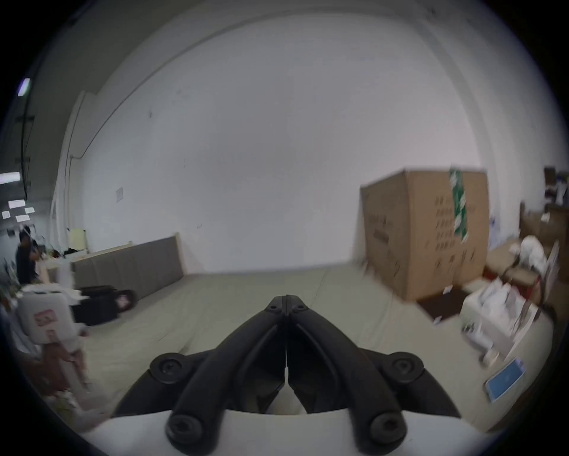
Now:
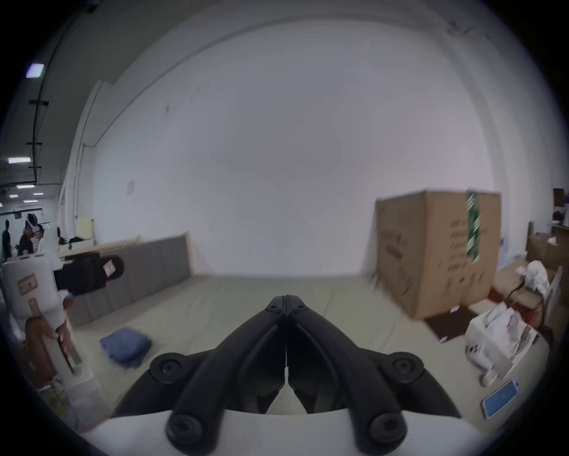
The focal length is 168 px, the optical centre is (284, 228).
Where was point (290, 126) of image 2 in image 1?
[271, 120]
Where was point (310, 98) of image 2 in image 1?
[289, 91]
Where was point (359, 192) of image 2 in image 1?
[343, 180]
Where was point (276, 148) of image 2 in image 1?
[258, 143]
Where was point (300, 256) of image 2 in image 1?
[288, 248]
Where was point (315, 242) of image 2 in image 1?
[303, 233]
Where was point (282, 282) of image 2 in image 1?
[272, 274]
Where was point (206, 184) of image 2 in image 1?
[192, 183]
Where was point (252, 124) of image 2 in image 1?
[234, 121]
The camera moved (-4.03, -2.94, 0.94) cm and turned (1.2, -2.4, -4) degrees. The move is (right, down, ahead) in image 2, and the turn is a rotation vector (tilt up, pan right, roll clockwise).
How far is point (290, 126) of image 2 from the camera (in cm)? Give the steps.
Match in image 1: (271, 120)
Lens distortion: too large to triangulate
Depth by eye ≈ 108.9 cm
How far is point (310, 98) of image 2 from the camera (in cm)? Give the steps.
Match in image 1: (289, 91)
Lens distortion: too large to triangulate
Depth by eye ≈ 102.6 cm
